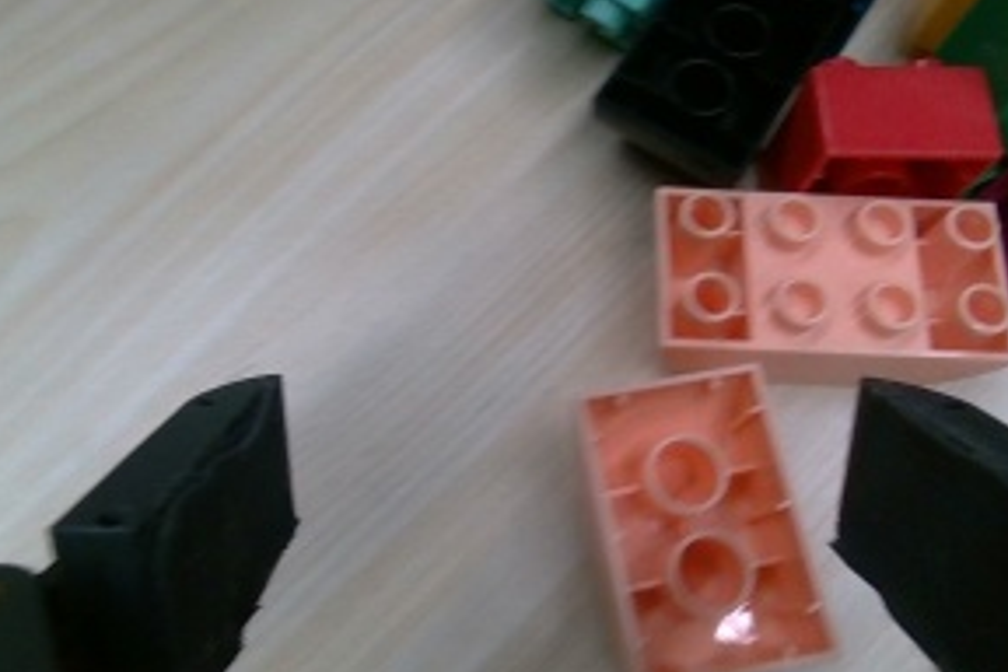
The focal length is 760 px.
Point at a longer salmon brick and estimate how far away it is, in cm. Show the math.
Position in the image: (831, 281)
Opposite edges: (659, 285), (1006, 285)
Apparent span = 1006 - 659 = 347 px
True span ~ 6.3 cm
Distance = focal length * true span / apparent span = 760 * 6.3 / 347 = 13.8 cm
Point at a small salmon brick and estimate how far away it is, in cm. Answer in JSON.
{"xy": [705, 537], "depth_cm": 12.7}
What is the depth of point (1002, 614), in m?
0.071
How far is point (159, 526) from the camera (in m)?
0.064
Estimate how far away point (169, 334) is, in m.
0.155
